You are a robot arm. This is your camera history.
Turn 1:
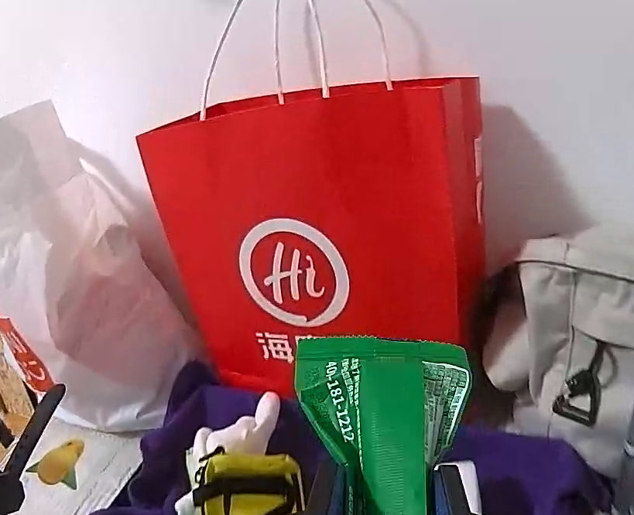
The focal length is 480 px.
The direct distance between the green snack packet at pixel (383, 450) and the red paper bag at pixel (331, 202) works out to 211mm.
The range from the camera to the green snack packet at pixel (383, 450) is 104mm.
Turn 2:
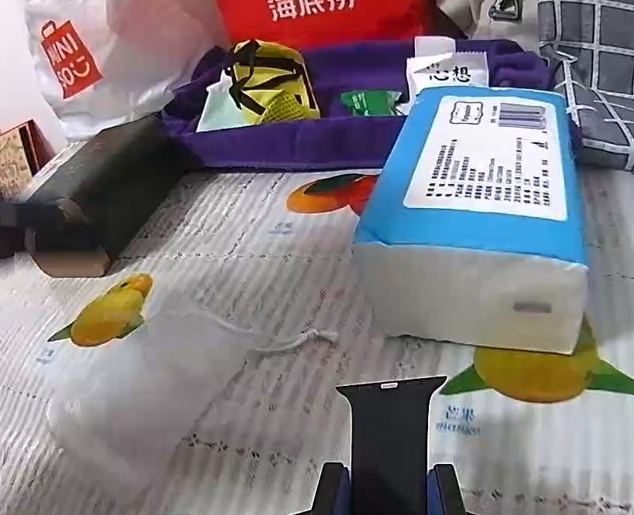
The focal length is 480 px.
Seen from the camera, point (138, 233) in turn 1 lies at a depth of 542mm.
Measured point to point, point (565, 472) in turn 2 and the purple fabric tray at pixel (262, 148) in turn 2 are 292mm apart.
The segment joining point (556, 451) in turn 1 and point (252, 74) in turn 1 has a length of 399mm.
